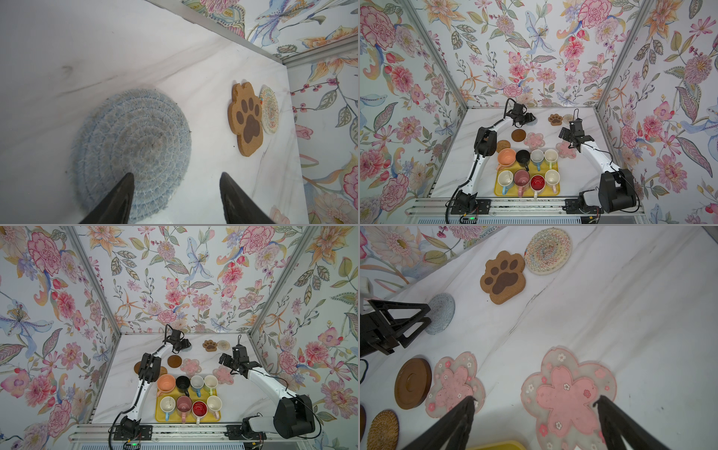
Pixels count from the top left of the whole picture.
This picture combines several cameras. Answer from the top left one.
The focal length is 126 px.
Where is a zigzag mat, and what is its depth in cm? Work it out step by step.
Pixel: (269, 111)
Opposite edges: (267, 86), (271, 133)
Apparent size = √((271 - 267)² + (133 - 86)²) = 47 px
Physical size ≈ 10.5 cm
Distance from the camera = focal length × physical size / apparent size = 126 × 10.5 / 47 = 28.1 cm
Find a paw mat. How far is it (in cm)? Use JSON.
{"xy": [246, 120], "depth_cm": 22.3}
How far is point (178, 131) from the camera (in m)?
0.140
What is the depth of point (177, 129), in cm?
14.0
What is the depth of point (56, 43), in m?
0.087
